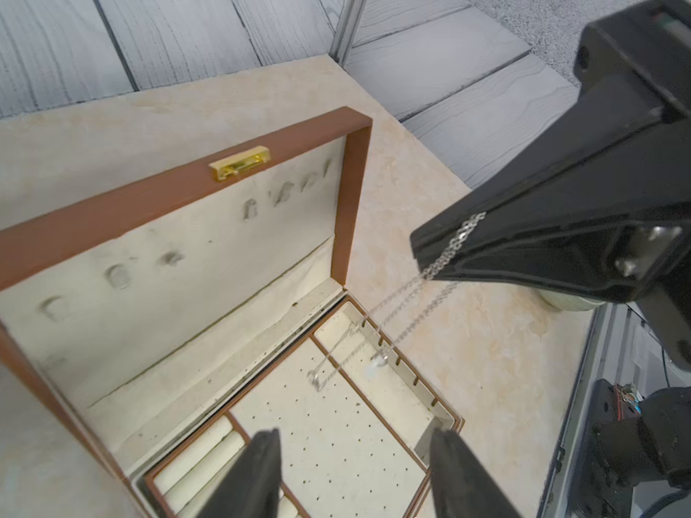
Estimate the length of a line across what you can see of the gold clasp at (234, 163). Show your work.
Real size ≈ 3.1 cm
Edges: (213, 173), (268, 150)
Size in pixels = √((268 − 213)² + (173 − 150)²) = 60 px
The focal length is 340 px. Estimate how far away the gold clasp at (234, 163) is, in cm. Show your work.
Depth = focal length × real size / size in pixels = 340 × 3.1 / 60 = 17.6 cm
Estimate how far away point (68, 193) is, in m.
0.357
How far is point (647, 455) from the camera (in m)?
0.373
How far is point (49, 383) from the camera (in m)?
0.155
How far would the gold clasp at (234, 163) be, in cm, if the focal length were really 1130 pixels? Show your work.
Depth = focal length × real size / size in pixels = 1130 × 3.1 / 60 = 58.4 cm
